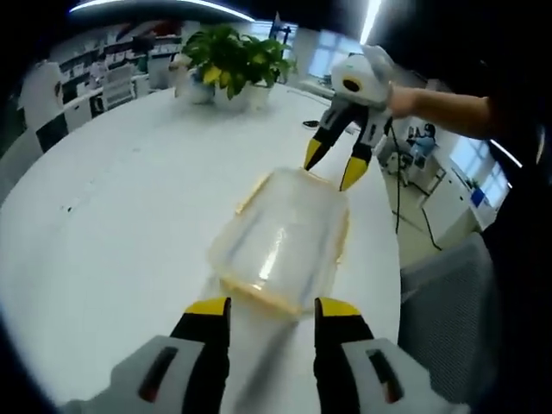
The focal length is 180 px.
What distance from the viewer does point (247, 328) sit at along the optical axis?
6.46 inches

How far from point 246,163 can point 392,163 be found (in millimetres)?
3135

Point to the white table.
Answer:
(103, 216)

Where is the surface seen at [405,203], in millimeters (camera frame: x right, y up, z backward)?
(1965, 158, -2153)

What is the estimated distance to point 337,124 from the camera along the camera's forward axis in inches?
9.00

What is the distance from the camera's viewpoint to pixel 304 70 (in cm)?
392.6

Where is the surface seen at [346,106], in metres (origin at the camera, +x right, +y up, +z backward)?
(0.108, 0.157, -0.215)

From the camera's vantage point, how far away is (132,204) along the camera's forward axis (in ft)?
0.744

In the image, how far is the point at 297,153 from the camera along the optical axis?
43.3 cm

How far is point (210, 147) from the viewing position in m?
0.374

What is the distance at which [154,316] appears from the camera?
14.3 centimetres

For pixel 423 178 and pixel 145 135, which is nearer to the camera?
pixel 145 135

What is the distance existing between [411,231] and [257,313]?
7.743ft

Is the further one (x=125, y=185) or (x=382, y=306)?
(x=125, y=185)

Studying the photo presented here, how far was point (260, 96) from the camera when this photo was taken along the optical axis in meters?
0.502

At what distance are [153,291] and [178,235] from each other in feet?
0.272

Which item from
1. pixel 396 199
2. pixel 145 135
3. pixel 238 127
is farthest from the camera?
pixel 396 199

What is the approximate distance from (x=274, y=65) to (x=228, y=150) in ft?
1.166
